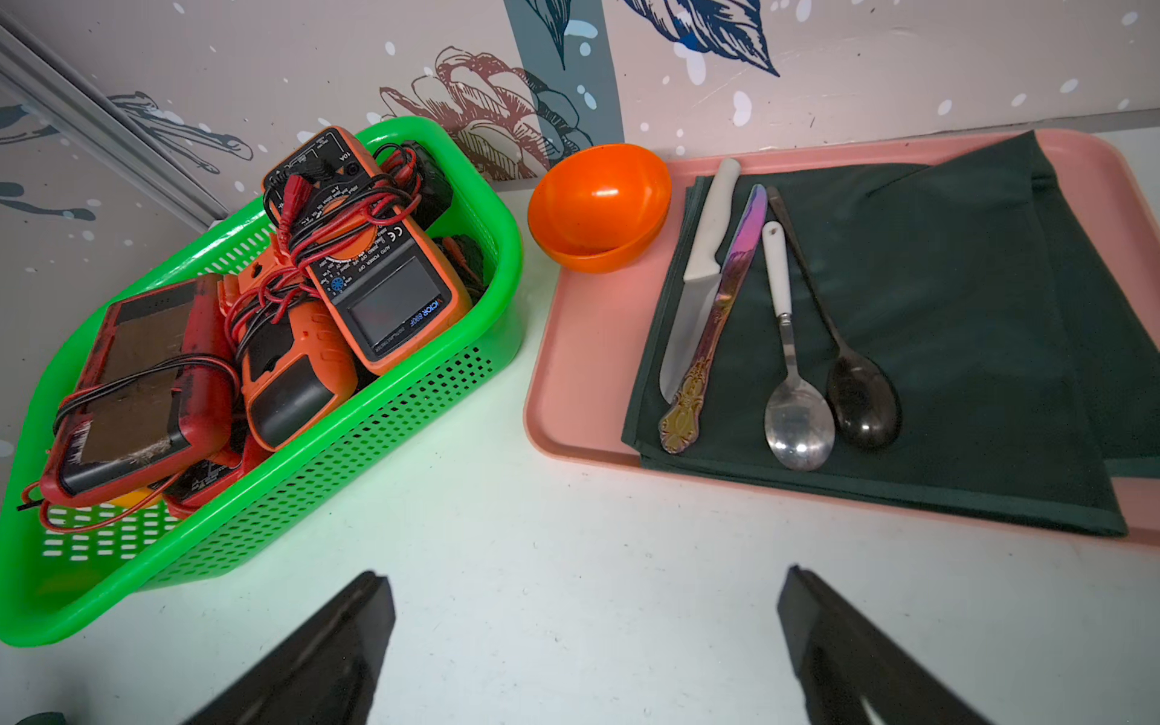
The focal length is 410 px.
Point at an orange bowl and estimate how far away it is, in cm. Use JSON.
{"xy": [598, 209], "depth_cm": 34.8}
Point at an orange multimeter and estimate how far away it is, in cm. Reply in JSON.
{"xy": [388, 283], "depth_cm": 27.3}
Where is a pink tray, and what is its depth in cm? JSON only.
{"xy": [602, 306], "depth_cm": 33.4}
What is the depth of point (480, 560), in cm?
27.1
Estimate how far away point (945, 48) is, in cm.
32.2
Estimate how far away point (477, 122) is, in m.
0.443
